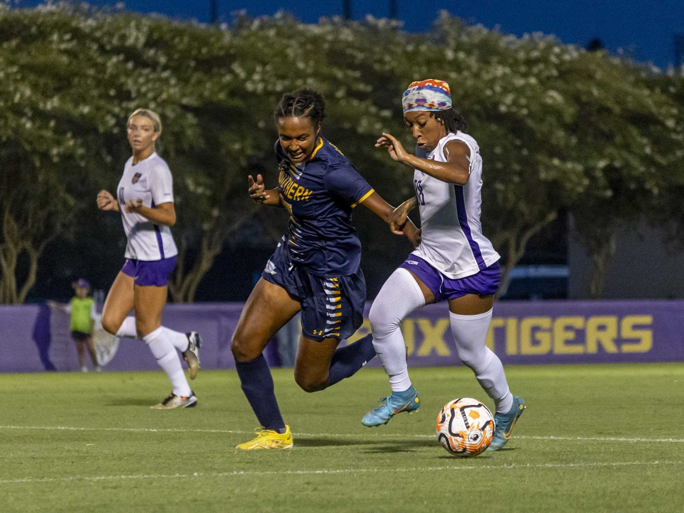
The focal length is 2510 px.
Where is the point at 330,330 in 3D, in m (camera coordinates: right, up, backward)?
(-0.07, -0.45, -15.14)

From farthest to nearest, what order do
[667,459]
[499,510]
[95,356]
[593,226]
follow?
[593,226], [95,356], [667,459], [499,510]

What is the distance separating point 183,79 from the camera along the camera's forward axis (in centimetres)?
5551

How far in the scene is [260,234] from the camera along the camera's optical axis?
7857cm

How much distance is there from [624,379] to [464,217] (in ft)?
57.1

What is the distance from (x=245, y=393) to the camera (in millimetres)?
15401

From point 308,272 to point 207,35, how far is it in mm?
42727

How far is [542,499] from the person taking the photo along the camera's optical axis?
11.6m

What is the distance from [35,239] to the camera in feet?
205

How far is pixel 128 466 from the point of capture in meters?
14.0

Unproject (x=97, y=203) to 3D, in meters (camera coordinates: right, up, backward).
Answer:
(-1.98, 0.43, -20.30)

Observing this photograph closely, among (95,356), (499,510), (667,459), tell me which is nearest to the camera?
(499,510)

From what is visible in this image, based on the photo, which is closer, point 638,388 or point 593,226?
point 638,388

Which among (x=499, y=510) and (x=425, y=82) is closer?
(x=499, y=510)

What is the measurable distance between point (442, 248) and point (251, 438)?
269 centimetres

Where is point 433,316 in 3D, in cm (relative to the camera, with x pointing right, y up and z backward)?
(146, -97, -4006)

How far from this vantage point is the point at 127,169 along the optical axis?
73.3 feet

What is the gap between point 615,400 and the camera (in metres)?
25.3

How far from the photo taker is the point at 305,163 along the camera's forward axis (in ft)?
49.2

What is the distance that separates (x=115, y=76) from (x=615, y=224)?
20.9 m

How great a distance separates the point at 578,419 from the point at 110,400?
261 inches

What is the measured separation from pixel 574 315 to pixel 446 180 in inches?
1024

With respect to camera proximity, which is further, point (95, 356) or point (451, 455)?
point (95, 356)
